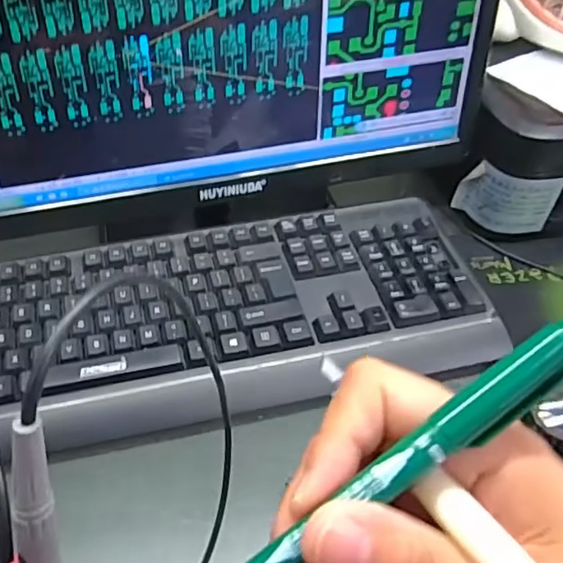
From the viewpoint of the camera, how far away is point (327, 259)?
0.486m

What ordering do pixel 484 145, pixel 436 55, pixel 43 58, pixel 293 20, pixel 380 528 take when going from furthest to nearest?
pixel 484 145
pixel 436 55
pixel 293 20
pixel 43 58
pixel 380 528

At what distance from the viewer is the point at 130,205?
0.545 meters

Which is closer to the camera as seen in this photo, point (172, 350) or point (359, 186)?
point (172, 350)

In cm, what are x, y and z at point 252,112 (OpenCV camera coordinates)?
(-4.3, -24.0, 79.3)

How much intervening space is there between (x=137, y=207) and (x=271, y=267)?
0.164m

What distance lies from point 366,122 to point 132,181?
0.200 meters

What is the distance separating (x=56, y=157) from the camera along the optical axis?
680 mm

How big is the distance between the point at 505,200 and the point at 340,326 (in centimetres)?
19.7

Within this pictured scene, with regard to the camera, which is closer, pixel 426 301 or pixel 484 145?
pixel 426 301

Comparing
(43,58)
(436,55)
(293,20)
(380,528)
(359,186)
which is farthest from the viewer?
(359,186)

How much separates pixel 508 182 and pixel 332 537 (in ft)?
1.422

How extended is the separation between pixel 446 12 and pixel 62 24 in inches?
11.42

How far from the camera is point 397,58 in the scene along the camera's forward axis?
45.9cm

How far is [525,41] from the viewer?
559 millimetres

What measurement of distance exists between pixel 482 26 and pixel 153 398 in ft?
1.242

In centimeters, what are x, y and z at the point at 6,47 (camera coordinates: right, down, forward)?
(-18.5, -15.8, 35.5)

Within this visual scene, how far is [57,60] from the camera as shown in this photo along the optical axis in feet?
1.220

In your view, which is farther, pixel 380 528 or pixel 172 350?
pixel 172 350

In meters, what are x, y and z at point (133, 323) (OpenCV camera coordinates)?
(-0.111, 0.029, 0.427)

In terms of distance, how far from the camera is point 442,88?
493 millimetres

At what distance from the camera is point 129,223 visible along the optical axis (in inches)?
22.04

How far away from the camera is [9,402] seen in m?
0.385
